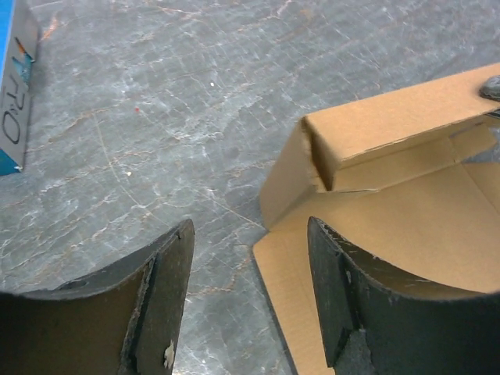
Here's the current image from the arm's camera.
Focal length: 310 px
If the image were rotated by two quarter turns, would the cardboard at <380, 191> sit on the right or left?
Left.

To centre the box at <18, 23> in the shot, which way should the camera pan, right or left?
Left.

To back away from the cardboard at <380, 191>, should the gripper move toward the left or right side of the image?
Left.

